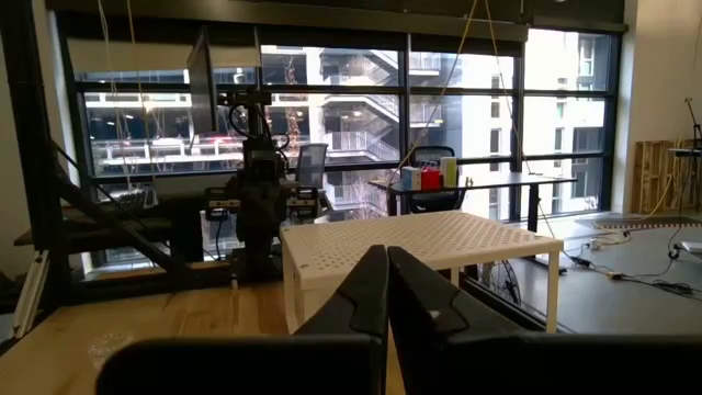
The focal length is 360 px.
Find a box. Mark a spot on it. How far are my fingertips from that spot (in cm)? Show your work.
Where the fingertips would meet: pixel (392, 258), depth ≈ 10.9 cm
Box: pixel (450, 165), depth ≈ 256.3 cm
Forward = object depth - fingertip depth = 256.3 - 10.9 = 245.4 cm
Right of the fingertips ≈ 65.1 cm
Down from the fingertips ≈ -25.5 cm
Distance = sqrt(forward^2 + right^2 + down^2) = sqrt(245.4^2 + 65.1^2 + (-25.5)^2) = 255.2 cm
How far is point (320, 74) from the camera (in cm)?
357.6
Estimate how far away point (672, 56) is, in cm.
444.4
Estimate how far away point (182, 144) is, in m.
3.228
